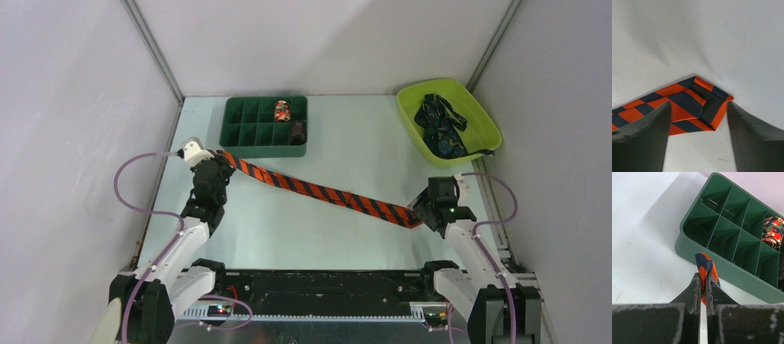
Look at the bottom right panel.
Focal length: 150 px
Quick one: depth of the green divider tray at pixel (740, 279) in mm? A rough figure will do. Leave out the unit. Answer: 321
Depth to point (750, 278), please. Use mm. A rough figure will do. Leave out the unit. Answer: 300
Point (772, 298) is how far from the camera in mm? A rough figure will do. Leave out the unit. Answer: 337
